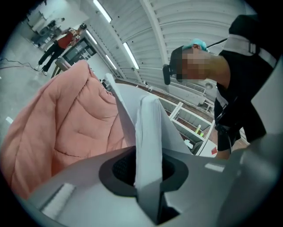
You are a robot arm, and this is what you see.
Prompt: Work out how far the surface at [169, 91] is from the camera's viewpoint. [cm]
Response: 253.4 cm from the camera.

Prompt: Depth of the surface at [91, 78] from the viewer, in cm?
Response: The camera is 35.5 cm from the surface at [91, 78].

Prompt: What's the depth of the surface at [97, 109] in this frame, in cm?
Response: I'd say 41.2 cm.

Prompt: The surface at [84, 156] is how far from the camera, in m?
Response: Somewhere near 0.294 m.

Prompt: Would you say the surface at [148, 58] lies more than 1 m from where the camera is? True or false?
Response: True

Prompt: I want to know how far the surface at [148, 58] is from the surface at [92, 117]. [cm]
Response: Close to 294.6 cm.

